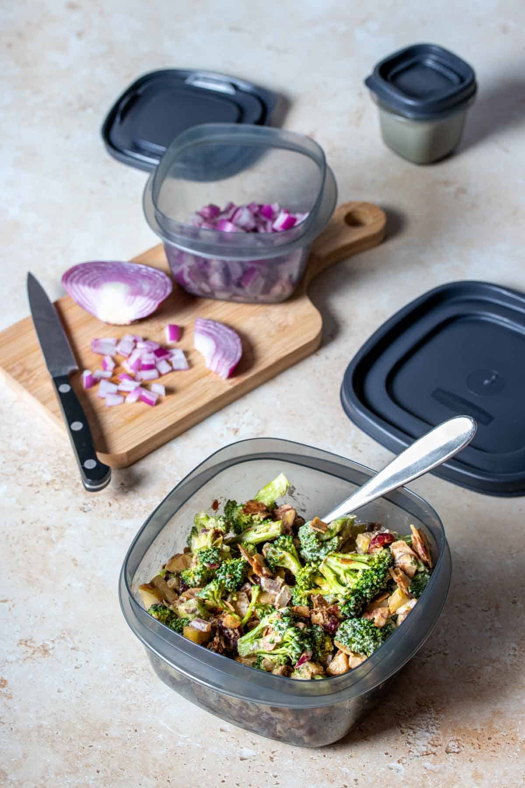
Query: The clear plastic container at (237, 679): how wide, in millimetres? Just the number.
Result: 173
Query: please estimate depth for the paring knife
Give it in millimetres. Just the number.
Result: 876
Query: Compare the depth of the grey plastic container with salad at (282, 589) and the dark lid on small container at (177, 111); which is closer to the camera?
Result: grey plastic container with salad
